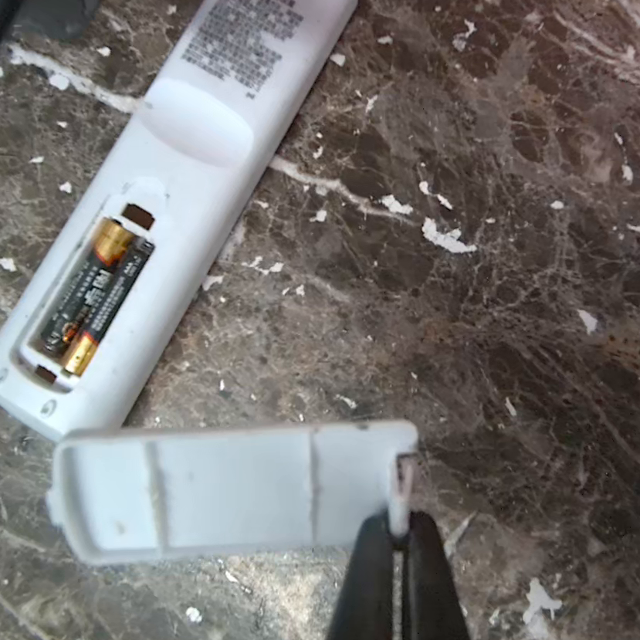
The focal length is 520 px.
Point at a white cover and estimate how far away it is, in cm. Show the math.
Position in the image: (235, 492)
Endpoints: (49, 501), (400, 480)
Apparent size = sqrt((400 - 49)^2 + (501 - 480)^2) = 352 px
Actual size ≈ 5.9 cm
Depth = focal length * actual size / apparent size = 520 * 5.9 / 352 = 8.7 cm
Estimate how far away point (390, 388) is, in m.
0.186
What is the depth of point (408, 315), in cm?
19.0
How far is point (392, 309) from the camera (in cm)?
19.0
